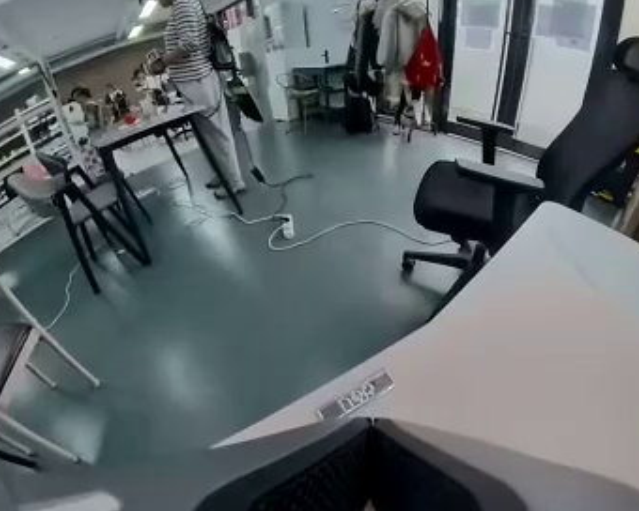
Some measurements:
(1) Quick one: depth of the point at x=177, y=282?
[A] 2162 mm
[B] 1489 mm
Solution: B
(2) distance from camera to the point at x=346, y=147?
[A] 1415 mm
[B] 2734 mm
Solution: B
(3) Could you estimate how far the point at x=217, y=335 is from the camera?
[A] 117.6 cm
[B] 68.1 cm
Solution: A
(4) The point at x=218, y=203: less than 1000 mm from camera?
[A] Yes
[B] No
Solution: B
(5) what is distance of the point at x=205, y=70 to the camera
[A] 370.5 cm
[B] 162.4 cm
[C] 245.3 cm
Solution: B
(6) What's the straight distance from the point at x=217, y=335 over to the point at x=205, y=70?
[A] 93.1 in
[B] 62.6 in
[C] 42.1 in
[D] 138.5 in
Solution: B
